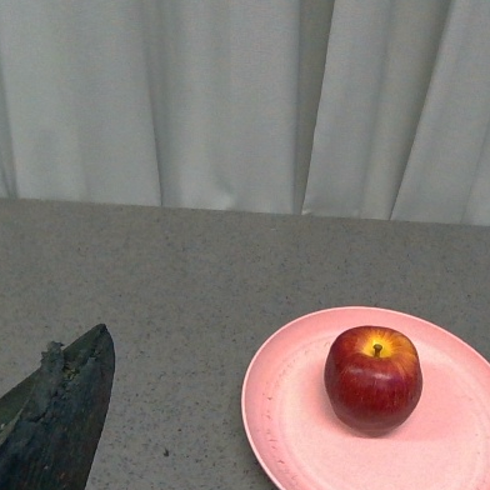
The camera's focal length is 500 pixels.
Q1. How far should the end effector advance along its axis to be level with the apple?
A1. 7.7 inches

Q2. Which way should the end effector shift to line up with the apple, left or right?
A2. right

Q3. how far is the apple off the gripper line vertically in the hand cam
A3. down 7.5 inches

